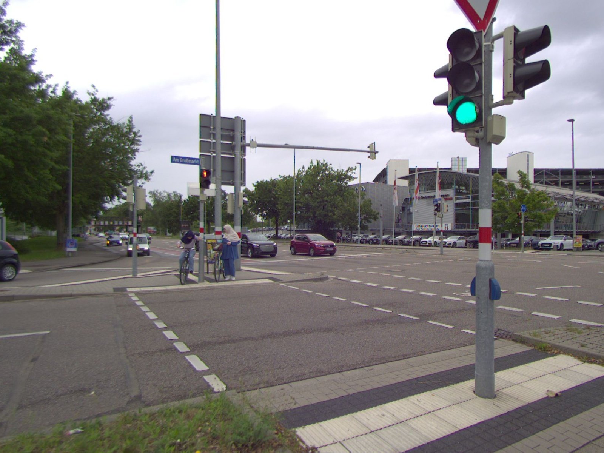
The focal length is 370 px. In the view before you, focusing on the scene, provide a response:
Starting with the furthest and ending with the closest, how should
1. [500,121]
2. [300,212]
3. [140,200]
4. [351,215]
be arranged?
[300,212], [351,215], [140,200], [500,121]

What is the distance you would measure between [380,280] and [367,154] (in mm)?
11050

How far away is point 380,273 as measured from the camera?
12.2 metres

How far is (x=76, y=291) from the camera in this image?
8.83 meters

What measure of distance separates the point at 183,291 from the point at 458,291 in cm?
650

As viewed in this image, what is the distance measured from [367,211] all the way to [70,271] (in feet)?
131

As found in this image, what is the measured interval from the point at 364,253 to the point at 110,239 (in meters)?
45.0

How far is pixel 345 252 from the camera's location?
2445cm

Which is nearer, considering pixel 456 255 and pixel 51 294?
pixel 51 294

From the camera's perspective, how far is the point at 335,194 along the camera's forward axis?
5399 cm

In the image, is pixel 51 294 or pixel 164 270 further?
pixel 164 270

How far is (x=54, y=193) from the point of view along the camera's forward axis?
111 feet

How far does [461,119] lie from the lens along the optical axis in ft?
10.4

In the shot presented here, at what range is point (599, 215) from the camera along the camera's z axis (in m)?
60.0

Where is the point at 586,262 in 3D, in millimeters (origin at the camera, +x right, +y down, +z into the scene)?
(12289, 1515, 15264)

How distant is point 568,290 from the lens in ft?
28.6

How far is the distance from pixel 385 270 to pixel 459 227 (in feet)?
161

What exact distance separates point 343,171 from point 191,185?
44792 millimetres

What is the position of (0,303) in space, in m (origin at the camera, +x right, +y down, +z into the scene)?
(-5.77, 1.42, 7.54)

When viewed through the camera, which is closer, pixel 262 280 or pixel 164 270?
pixel 262 280

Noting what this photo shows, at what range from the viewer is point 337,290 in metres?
9.01

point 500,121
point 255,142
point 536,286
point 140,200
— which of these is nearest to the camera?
point 500,121

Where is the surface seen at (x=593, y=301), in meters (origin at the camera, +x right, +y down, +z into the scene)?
(6.17, 1.51, 7.46)
